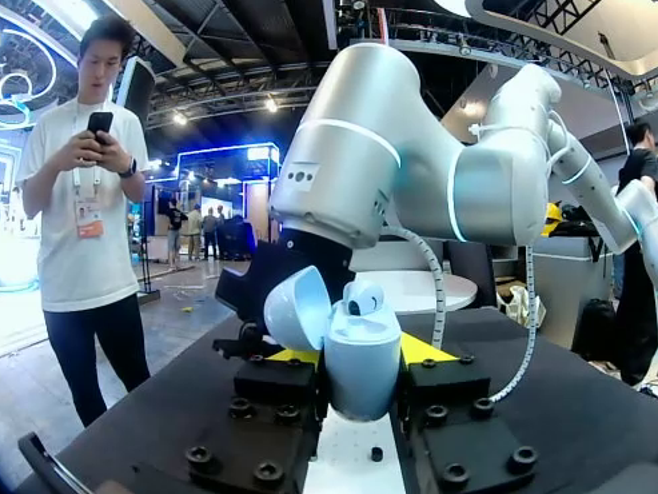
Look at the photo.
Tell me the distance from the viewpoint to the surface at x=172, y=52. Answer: Approx. 116.9 in
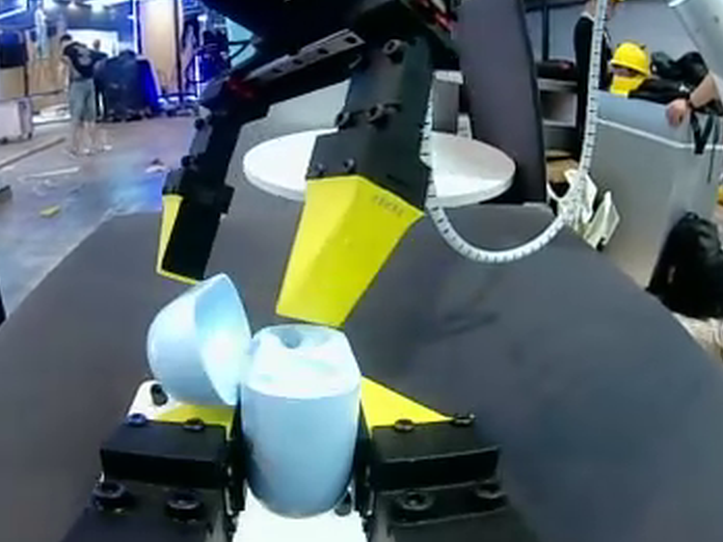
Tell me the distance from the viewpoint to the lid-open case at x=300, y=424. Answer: Approx. 3.4 in
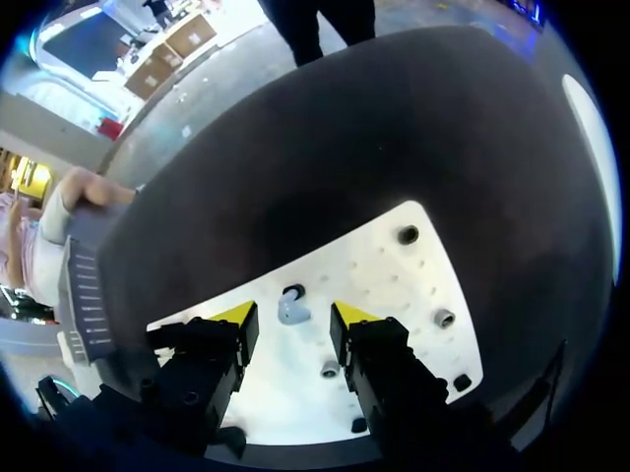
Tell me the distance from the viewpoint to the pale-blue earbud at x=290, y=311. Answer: Approx. 3.9 in
